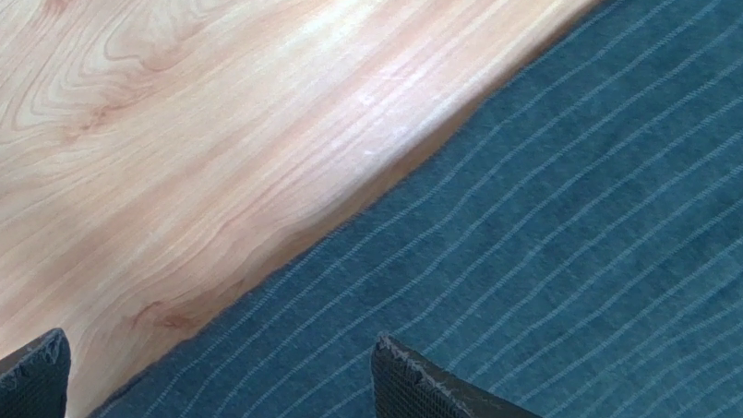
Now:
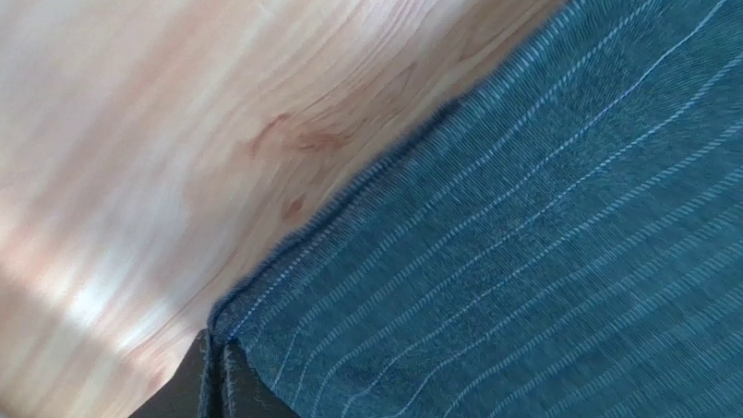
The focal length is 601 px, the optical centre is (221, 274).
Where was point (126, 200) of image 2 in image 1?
hidden
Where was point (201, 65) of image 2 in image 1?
[105, 263]
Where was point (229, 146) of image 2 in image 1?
[117, 318]
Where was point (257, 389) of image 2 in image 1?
on the gripper
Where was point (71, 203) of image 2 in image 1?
out of view
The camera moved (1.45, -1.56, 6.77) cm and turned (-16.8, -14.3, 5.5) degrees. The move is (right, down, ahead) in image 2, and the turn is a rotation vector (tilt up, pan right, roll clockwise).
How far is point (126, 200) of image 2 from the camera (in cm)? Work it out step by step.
In image 1: hidden, so can't triangulate
Estimated depth ≈ 17.2 cm
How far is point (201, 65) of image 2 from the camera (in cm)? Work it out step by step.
In image 1: (105, 263)
Lens distortion: small
Corrected for the turn = (105, 263) rotated by (16.8, 14.3, -5.5) degrees = (246, 86)
Parallax in x = 246 − 201 = 45 px
Pixels from centre = 246 − 221 = 25 px
Depth = (focal length × move right − pixels from centre × move ahead) ÷ parallax = (601 × 1.45 − 25 × 6.77) ÷ 45 = (871.45 − 169.25) ÷ 45 = 702.2 ÷ 45 = 15.6 cm
